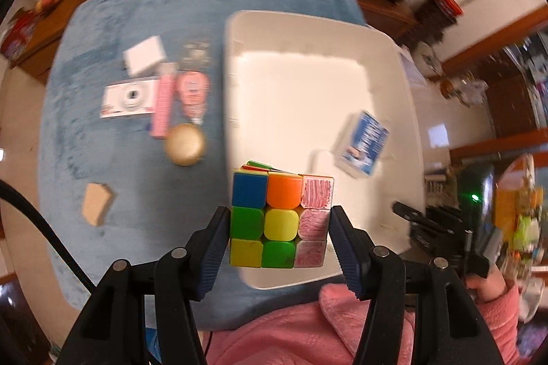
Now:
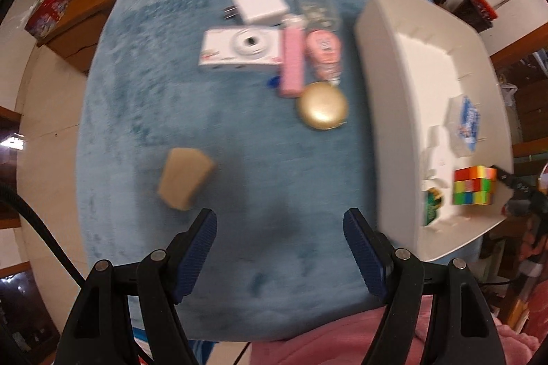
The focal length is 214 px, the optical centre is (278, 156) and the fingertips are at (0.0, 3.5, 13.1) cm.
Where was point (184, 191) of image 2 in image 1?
[95, 214]
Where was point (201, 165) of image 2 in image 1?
[103, 196]
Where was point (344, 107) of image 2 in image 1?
[202, 145]
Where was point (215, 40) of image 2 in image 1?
[112, 95]
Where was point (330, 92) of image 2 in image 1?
[191, 132]
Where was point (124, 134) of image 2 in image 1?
[64, 170]
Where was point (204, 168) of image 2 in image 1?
[105, 198]
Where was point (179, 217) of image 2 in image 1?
[98, 231]
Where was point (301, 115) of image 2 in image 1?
[168, 154]
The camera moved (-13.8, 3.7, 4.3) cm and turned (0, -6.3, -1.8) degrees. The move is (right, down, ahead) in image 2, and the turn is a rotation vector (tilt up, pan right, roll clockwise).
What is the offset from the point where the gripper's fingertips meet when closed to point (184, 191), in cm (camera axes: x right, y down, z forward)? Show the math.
In image 1: (95, 214)
Lens distortion: too large to triangulate
Estimated depth ≈ 18.3 cm
Right of the camera ≈ -8.7 cm
Down from the camera ≈ 3.3 cm
Offset = (right, down, depth) - fingertips = (-8.7, 3.3, 18.3) - (0.0, 3.5, 13.1) = (-8.7, -0.2, 5.2) cm
Would the fingertips close on that exact spot? no
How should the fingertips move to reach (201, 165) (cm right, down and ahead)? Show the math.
In image 1: (103, 196)
Lens distortion: too large to triangulate
Estimated depth ≈ 18.9 cm
Right of the camera ≈ -7.1 cm
Down from the camera ≈ 0.8 cm
Offset = (right, down, depth) - fingertips = (-7.1, 0.8, 18.9) - (0.0, 3.5, 13.1) = (-7.1, -2.7, 5.8) cm
Would the fingertips close on that exact spot? no
